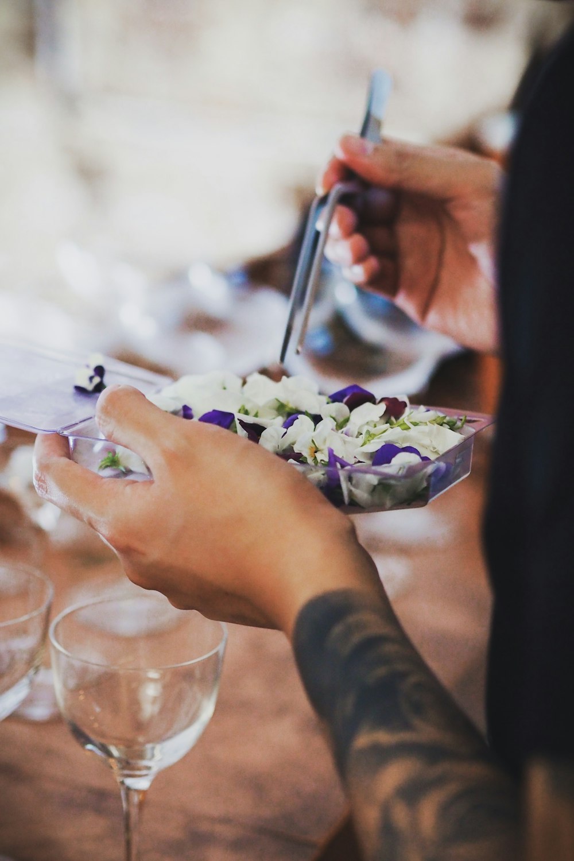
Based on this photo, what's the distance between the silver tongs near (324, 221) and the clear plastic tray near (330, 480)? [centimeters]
19.7 cm
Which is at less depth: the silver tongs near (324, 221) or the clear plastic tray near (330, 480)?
the clear plastic tray
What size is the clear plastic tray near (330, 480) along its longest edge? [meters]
0.151 m
